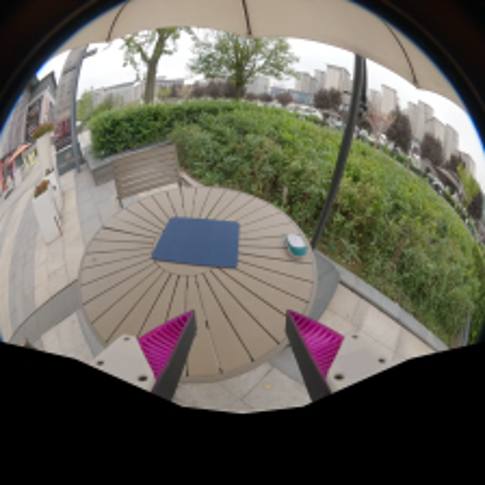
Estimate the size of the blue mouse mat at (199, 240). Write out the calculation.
Real size ≈ 24.7 cm
Opposite edges: (160, 237), (236, 244)
Apparent size = √((236 − 160)² + (244 − 237)²) = 76 px
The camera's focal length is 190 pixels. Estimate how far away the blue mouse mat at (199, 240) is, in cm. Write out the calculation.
Distance from the camera = focal length × real size / apparent size = 190 × 24.7 / 76 = 61.8 cm
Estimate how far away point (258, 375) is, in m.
0.92
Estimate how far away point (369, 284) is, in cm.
140.4
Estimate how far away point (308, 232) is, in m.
1.76
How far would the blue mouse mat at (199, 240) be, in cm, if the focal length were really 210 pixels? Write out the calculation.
Distance from the camera = focal length × real size / apparent size = 210 × 24.7 / 76 = 68.2 cm
